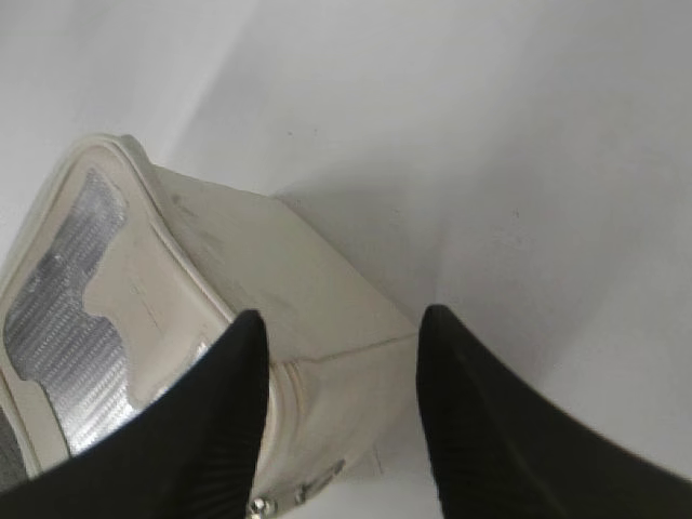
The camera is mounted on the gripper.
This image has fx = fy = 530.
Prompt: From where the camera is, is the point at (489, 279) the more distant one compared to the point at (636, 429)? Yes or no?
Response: Yes

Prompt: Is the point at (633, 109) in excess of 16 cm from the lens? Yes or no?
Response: Yes

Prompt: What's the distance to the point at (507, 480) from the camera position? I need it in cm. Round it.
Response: 6 cm

